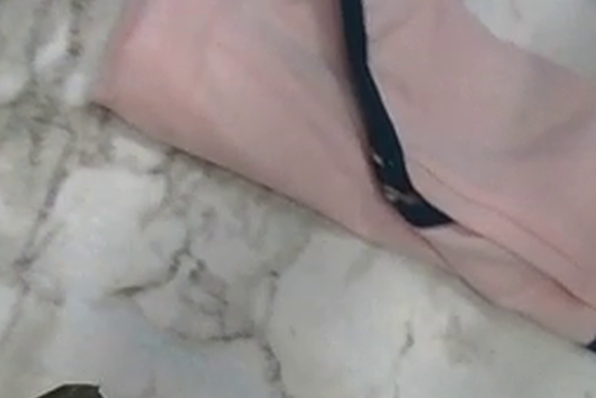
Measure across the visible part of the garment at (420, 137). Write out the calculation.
Real size ≈ 8.7 cm
Edges: (371, 240), (477, 22)
Size in the image = √((477 − 371)² + (240 − 22)²) = 242 px
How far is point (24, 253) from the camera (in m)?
0.267
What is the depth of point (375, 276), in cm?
30.6
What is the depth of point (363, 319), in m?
0.301
